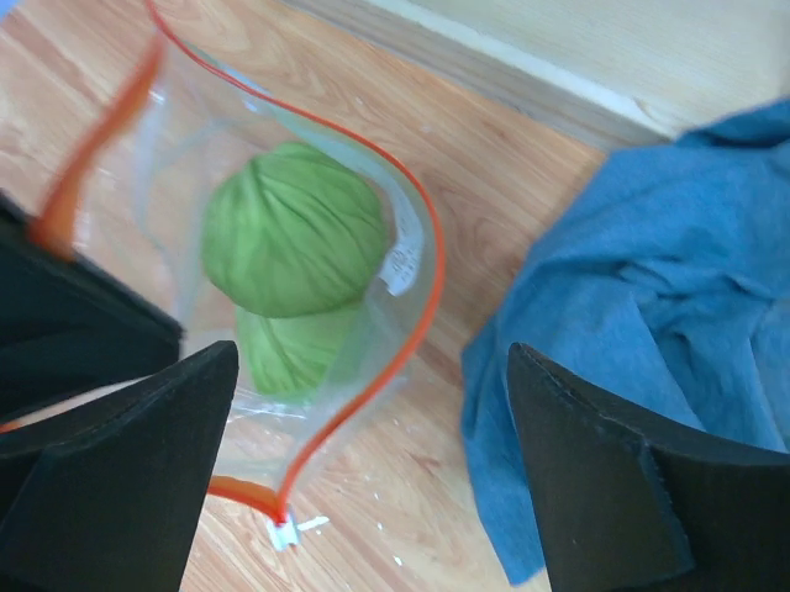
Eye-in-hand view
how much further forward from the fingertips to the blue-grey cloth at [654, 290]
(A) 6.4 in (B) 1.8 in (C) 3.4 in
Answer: C
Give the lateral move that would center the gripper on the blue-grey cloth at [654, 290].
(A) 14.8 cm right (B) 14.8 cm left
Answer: A
